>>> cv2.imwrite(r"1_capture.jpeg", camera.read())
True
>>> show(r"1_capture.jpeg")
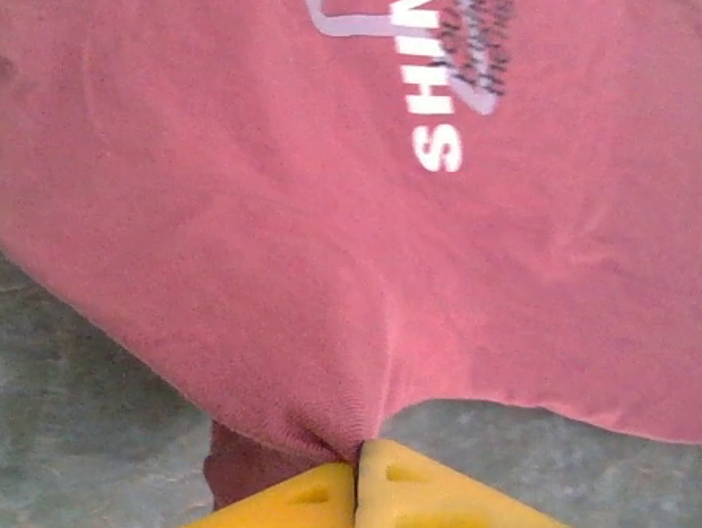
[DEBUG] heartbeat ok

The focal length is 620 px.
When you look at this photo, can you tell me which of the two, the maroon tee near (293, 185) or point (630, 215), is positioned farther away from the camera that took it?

point (630, 215)

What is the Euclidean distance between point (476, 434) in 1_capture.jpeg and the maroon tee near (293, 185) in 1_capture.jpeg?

~17.6 cm

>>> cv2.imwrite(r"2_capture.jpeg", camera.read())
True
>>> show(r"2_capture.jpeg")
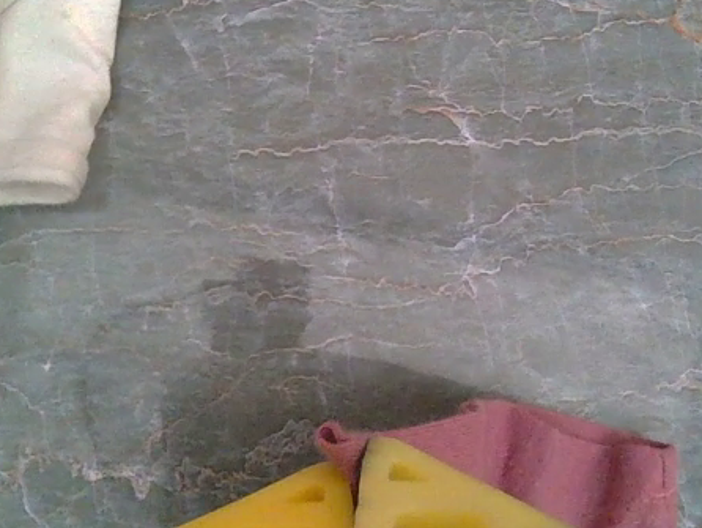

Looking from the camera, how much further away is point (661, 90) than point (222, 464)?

~2.7 cm

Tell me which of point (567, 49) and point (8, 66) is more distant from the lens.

point (567, 49)

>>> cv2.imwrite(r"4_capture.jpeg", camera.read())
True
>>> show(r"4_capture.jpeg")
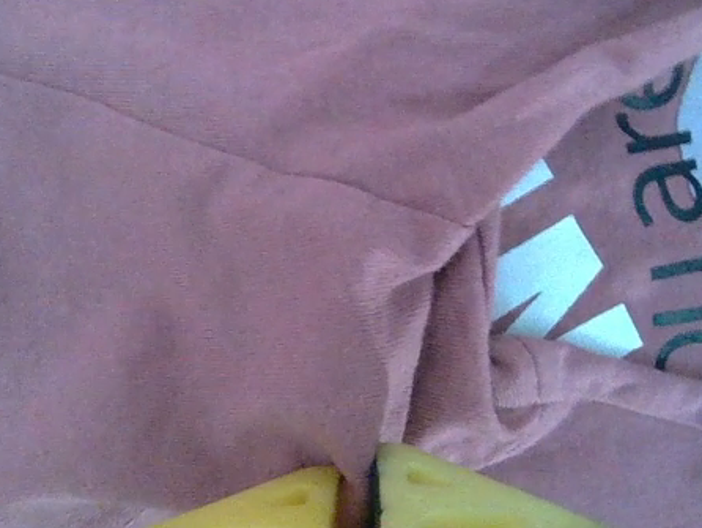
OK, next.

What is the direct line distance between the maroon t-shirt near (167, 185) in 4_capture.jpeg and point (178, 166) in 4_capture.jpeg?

~0.4 cm

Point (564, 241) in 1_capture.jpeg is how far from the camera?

~38.9 cm

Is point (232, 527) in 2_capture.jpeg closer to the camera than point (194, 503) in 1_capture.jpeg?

yes

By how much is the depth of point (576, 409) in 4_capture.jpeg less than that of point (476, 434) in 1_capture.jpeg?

23.2 cm

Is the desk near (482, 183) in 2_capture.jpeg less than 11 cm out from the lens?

no

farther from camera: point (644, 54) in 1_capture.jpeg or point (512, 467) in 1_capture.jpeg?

point (644, 54) in 1_capture.jpeg

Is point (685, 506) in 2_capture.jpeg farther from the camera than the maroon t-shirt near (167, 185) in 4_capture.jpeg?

yes

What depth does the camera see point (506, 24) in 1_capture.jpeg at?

~39.1 cm

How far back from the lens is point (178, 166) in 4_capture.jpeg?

~10.3 cm

